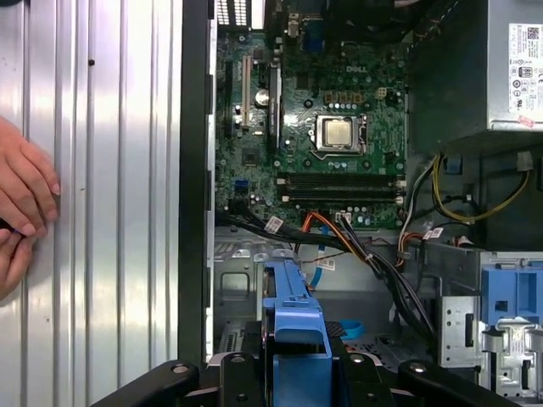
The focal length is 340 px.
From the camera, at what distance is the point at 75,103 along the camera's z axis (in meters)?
0.43

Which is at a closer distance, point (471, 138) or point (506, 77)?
point (506, 77)

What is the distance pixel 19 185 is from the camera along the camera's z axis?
0.38 metres

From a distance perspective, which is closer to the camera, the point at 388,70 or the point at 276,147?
the point at 276,147

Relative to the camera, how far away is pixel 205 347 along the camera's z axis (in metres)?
0.27

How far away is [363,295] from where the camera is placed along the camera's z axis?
0.45 meters

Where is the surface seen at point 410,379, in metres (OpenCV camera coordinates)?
(0.045, 0.055, 0.107)

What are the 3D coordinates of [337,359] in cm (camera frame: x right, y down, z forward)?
(2.4, 5.5, 12.1)

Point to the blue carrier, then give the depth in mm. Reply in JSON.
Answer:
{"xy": [296, 318], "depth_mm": 131}

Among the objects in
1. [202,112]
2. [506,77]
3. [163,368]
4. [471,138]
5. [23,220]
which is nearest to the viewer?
[163,368]

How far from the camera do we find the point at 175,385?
0.326ft

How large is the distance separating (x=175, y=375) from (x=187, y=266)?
158 millimetres

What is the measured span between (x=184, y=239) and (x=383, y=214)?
0.888 feet

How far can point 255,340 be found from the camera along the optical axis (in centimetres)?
13.5

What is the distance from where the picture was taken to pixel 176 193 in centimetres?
43.3

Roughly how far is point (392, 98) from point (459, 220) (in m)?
0.17

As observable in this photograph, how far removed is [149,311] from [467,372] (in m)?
0.36

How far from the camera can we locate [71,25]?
16.87 inches
